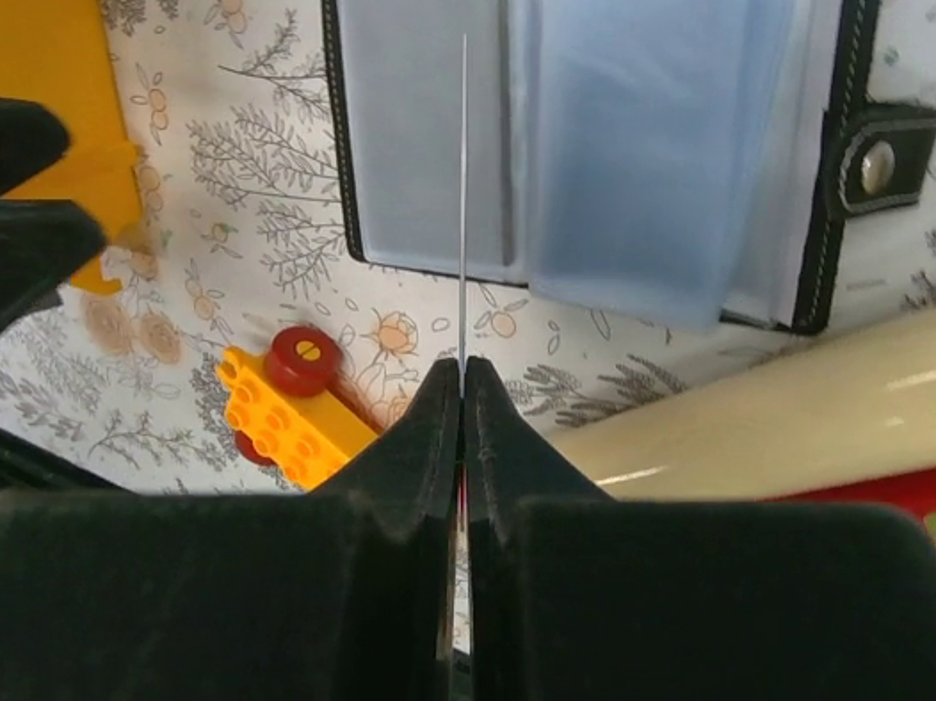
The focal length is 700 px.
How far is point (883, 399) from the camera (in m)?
0.16
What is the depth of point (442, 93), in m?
0.21
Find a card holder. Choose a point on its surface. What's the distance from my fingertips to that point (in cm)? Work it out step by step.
Where the fingertips would meet: at (463, 374), depth ≈ 14.9 cm
Card holder: at (669, 73), depth ≈ 17.5 cm
Ahead = object depth − fingertip depth = 17.5 − 14.9 = 2.6 cm
Right of the fingertips ≈ 5.2 cm
Down from the fingertips ≈ -7.2 cm
Distance = √(ahead² + right² + down²) = √(2.6² + 5.2² + (-7.2)²) = 9.3 cm
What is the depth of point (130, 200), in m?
0.30
